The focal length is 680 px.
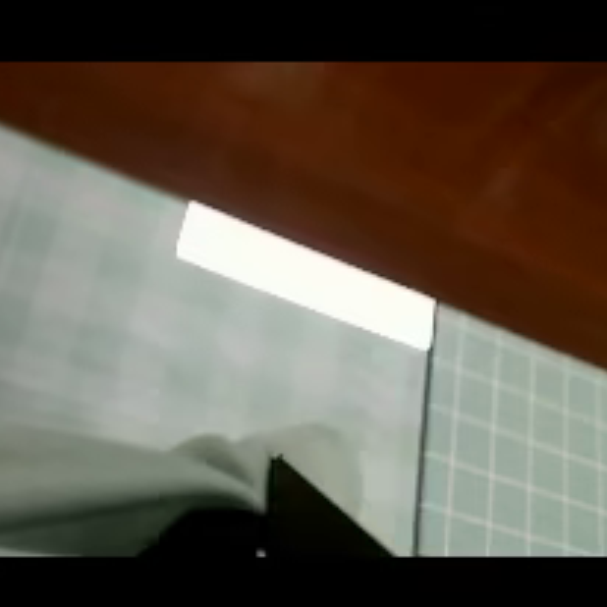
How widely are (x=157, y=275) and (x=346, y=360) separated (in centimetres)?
20.1

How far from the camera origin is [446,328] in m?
0.744

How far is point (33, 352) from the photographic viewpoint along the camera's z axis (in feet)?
1.738

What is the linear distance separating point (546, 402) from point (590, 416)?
2.53 inches

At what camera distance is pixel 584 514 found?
0.731 m

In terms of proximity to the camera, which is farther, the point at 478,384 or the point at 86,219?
the point at 478,384

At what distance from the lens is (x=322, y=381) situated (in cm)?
64.3

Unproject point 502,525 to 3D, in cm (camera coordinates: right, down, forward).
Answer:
(19.8, 22.2, 67.6)

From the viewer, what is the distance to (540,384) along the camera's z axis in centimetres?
78.1

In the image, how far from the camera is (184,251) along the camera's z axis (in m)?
0.622

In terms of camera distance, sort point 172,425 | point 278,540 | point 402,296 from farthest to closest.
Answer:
point 402,296 > point 172,425 > point 278,540

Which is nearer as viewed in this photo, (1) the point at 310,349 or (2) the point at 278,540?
(2) the point at 278,540

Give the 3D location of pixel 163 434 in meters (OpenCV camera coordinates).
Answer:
(-0.117, 0.109, 0.552)

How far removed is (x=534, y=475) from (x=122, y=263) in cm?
47.7

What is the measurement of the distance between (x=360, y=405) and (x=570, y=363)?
305 mm

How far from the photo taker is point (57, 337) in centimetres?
54.2

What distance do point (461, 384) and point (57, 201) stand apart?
44.2cm

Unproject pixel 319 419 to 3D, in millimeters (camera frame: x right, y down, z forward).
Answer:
(15, 108, 625)

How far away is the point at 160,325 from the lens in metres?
0.587

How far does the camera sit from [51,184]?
1.945ft

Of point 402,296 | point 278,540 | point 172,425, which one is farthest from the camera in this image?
point 402,296

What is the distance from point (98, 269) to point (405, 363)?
31.9cm
